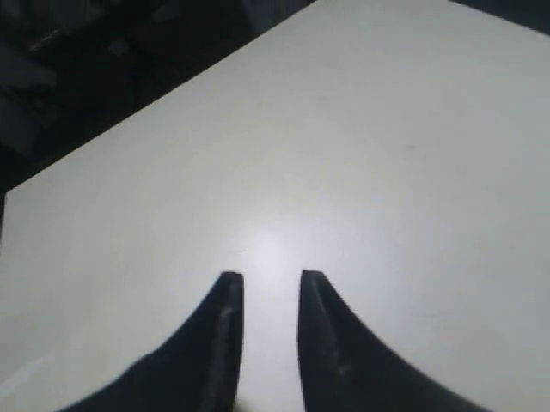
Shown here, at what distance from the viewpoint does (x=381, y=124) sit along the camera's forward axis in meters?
0.48

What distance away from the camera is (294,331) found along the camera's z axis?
354 mm

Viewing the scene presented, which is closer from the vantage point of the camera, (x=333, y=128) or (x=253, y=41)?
(x=333, y=128)

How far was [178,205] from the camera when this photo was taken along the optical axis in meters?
0.52

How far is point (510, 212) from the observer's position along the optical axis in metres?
0.35

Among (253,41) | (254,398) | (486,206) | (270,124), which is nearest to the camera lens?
(254,398)

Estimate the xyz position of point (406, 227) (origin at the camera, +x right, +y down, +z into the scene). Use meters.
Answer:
(0.119, 0.035, 0.379)

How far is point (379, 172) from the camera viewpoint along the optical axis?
43.3cm

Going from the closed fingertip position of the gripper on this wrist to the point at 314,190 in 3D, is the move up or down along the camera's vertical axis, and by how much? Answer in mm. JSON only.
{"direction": "up", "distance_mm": 29}

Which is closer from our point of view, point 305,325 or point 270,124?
point 305,325

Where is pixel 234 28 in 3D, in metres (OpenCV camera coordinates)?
(-0.126, -0.505, 1.350)

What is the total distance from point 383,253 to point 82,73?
1.43 meters

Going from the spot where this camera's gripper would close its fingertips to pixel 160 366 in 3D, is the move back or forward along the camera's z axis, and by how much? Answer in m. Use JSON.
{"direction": "back", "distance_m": 0.049}

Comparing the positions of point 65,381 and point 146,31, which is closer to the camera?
point 65,381

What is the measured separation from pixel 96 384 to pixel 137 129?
0.41m

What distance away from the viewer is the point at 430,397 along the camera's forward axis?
0.202 ft

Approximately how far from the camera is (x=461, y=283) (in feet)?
1.08

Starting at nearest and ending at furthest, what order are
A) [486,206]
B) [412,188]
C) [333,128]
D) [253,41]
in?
[486,206]
[412,188]
[333,128]
[253,41]

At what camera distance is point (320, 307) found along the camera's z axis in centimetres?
9.3

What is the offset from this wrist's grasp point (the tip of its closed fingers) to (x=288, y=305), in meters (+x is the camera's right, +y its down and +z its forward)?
(0.013, 0.072, 0.253)

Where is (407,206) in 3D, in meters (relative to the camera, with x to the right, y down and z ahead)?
(0.124, 0.017, 0.393)

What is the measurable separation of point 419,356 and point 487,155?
199mm

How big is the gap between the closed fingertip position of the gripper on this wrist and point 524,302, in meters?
0.26

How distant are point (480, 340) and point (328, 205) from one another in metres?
0.18

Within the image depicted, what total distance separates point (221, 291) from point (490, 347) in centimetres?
26.5

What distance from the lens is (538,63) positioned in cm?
44.8
